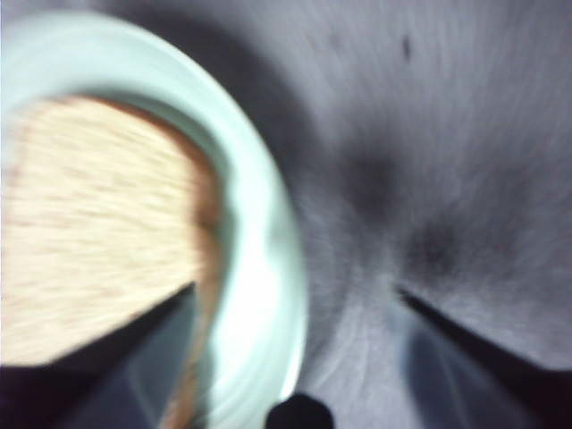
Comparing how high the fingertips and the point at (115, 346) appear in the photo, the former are higher.
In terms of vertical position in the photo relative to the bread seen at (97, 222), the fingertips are further down.
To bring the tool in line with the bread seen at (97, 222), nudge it left.
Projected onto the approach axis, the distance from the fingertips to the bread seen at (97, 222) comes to 4.3 cm.
